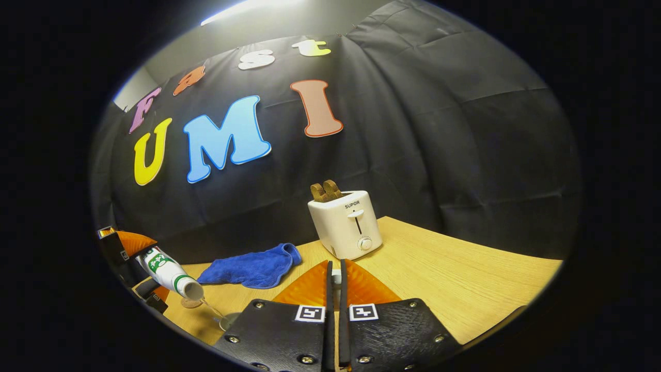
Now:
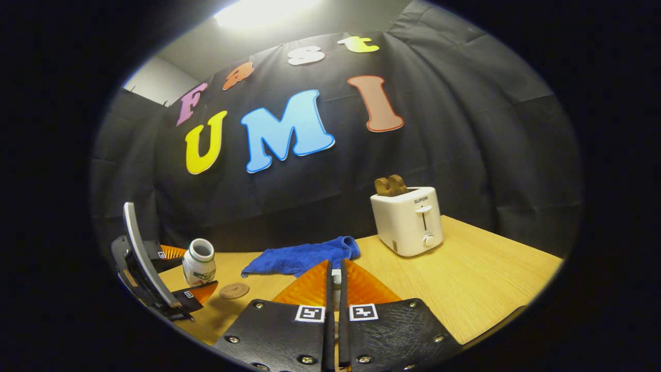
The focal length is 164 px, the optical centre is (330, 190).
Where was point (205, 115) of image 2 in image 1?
[153, 122]
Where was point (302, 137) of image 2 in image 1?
[240, 144]
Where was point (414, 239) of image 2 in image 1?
[350, 243]
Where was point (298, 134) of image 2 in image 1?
[235, 142]
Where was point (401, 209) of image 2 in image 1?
[334, 214]
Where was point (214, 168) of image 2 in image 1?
[158, 179]
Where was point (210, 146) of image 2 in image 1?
[154, 156]
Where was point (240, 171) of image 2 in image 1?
[182, 181]
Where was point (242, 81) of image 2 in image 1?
[191, 87]
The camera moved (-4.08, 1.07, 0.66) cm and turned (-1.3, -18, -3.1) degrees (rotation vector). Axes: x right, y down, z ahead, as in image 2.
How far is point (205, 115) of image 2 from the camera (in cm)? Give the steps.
Match in image 1: (153, 122)
Lens distortion: too large to triangulate
Estimated depth ≈ 61.5 cm
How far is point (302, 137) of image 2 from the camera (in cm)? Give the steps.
Match in image 1: (240, 144)
Lens distortion: too large to triangulate
Estimated depth ≈ 59.2 cm
